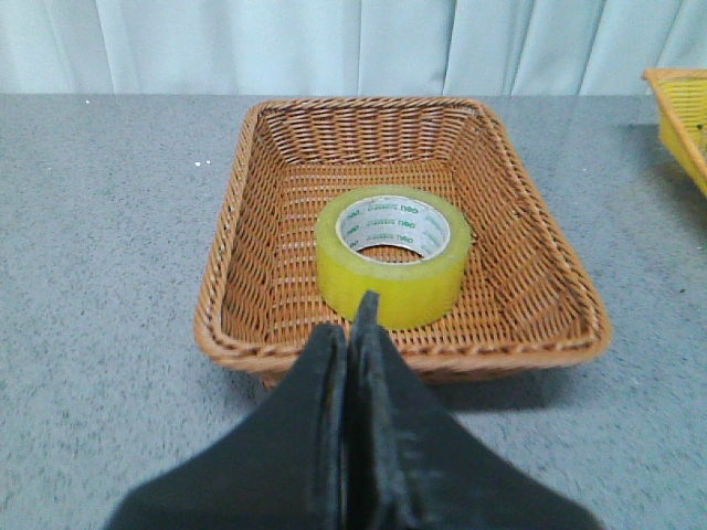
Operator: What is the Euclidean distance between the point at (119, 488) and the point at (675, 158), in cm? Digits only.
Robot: 61.4
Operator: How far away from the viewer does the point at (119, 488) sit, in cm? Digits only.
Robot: 29.8
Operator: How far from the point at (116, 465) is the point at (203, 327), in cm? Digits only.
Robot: 9.4
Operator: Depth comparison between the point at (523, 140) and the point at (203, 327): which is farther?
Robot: point at (523, 140)
